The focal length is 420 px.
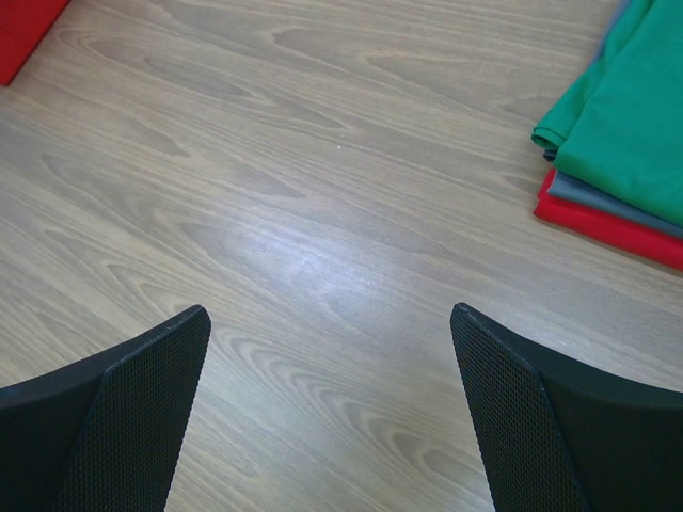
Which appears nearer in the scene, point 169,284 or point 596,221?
point 596,221

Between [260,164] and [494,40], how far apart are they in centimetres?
23.2

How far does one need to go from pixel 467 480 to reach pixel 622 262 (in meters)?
0.181

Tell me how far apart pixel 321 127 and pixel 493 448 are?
0.323 m

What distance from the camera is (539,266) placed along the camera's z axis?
0.299 meters

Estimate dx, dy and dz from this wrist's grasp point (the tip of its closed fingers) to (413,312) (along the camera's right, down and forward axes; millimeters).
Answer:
(58, 20, 164)

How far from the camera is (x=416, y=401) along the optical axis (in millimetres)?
296

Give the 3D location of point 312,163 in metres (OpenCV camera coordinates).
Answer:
(-0.029, -0.083, 0.370)

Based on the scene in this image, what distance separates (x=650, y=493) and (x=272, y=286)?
30.9cm

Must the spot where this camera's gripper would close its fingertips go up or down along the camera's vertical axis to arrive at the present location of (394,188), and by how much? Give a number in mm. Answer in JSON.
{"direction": "up", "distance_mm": 77}

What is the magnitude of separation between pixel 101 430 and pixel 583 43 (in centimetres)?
40.8

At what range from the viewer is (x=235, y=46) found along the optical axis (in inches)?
17.05

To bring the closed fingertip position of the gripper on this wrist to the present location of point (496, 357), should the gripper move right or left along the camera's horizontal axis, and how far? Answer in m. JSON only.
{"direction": "right", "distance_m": 0.045}

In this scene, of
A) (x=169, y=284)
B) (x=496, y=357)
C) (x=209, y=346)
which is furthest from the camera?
(x=169, y=284)

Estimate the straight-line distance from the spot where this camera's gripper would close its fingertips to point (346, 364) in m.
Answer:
0.177

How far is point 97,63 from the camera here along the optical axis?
0.482 metres

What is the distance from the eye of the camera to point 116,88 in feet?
1.516

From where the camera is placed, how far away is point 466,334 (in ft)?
0.434

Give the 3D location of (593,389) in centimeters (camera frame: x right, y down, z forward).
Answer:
(4.4, 2.3, 7.4)

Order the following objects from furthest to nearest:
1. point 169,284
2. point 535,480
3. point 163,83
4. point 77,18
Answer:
point 77,18
point 163,83
point 169,284
point 535,480

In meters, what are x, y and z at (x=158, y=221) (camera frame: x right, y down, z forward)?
(-0.177, -0.035, 0.397)

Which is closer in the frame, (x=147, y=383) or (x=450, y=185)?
(x=147, y=383)

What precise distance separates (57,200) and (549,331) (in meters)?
0.484

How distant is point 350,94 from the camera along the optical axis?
0.380 meters

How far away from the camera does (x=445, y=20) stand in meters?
0.375

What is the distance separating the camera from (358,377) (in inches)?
12.24
